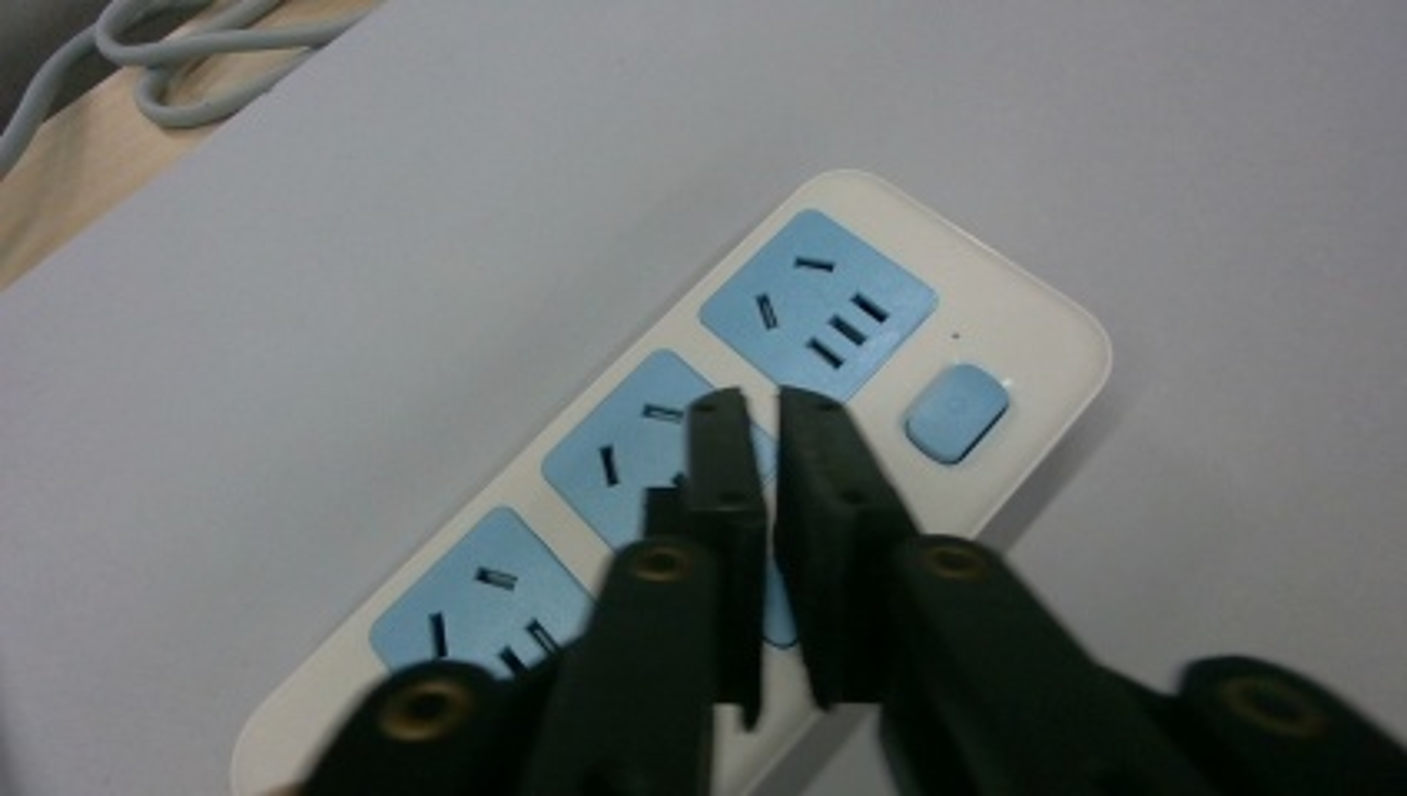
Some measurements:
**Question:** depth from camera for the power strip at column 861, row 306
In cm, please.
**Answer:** 14 centimeters

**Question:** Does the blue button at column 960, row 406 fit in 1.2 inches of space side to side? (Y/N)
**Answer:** Y

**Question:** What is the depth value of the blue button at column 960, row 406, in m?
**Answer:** 0.13 meters

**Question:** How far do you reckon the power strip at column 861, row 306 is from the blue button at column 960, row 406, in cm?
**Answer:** 3 centimeters

